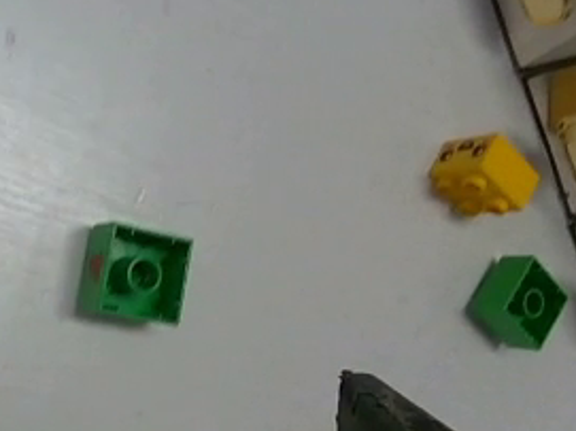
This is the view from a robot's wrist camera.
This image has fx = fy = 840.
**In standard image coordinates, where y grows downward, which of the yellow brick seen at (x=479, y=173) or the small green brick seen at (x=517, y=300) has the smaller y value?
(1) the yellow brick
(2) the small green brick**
1

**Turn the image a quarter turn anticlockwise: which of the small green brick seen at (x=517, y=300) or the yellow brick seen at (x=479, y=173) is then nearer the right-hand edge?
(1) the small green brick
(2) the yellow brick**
1

